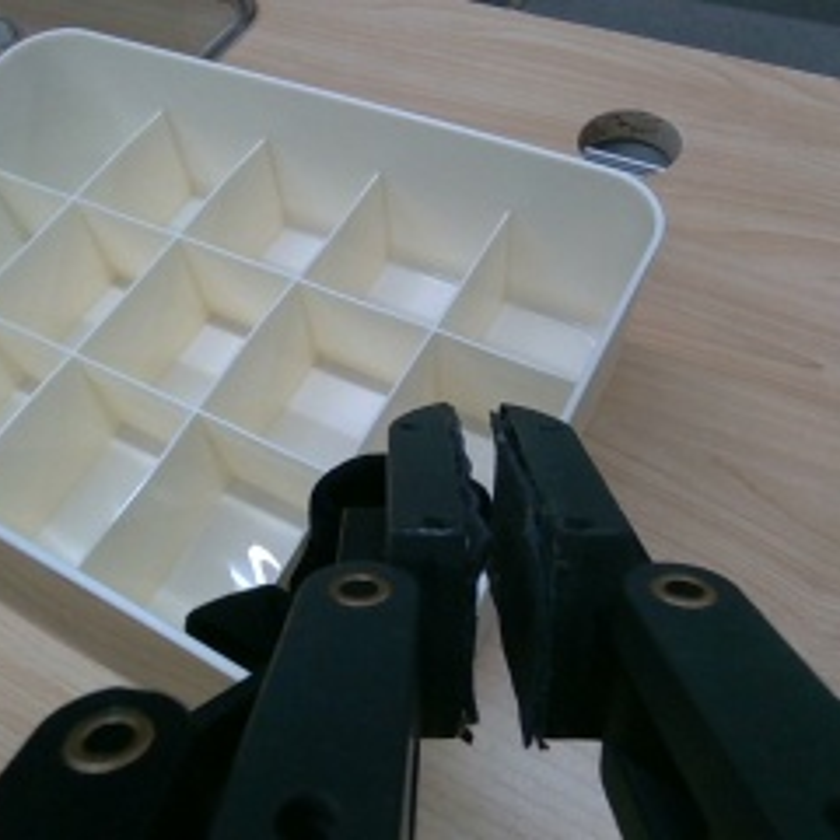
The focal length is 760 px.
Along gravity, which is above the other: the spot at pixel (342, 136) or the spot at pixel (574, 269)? It's the spot at pixel (342, 136).
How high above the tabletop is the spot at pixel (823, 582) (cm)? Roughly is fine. It's 0 centimetres up.
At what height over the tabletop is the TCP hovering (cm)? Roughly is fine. The drop is 16 centimetres.
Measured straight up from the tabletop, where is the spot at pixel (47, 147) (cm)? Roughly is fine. Its height is 3 centimetres.
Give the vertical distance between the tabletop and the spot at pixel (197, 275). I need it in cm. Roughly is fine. Its height is 3 centimetres.
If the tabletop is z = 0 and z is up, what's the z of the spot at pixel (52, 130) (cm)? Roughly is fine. Its height is 4 centimetres.
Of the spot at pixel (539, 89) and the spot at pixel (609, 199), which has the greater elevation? It's the spot at pixel (609, 199).
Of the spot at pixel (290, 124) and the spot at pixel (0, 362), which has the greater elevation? It's the spot at pixel (290, 124).
